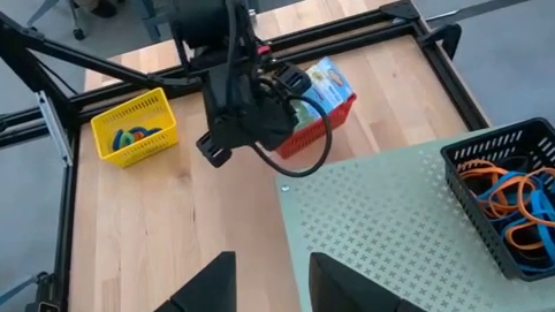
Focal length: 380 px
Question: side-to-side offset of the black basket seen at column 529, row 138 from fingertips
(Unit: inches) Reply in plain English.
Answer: I need to move sideways to line up with the black basket seen at column 529, row 138, and the move is 11.9 inches right.

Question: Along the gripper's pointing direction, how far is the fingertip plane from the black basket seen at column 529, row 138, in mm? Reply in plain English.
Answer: The axial distance from the jaws to the black basket seen at column 529, row 138 is 310 millimetres.

